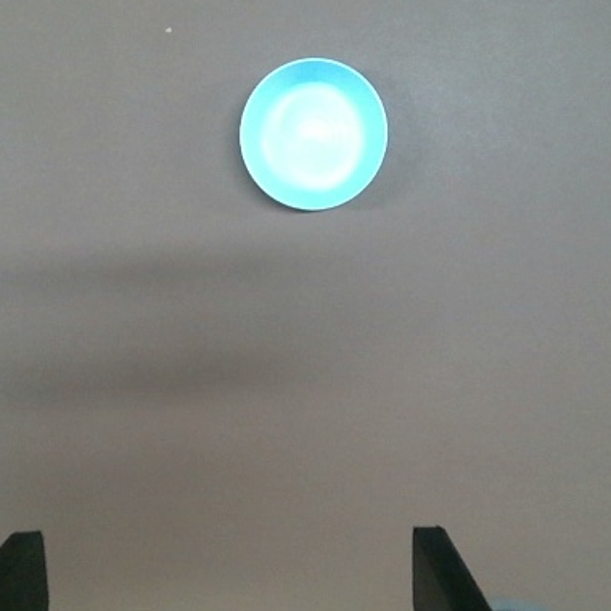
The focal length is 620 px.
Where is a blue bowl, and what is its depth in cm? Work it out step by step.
Position in the image: (314, 134)
Edge pixels: (313, 58), (313, 211)
Size in pixels = 211 − 58 = 153 px
True size ≈ 12.6 cm
Depth = focal length × true size / size in pixels = 620 × 12.6 / 153 = 51.1 cm
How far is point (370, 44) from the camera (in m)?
0.530
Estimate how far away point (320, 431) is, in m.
0.602
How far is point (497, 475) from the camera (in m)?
0.603
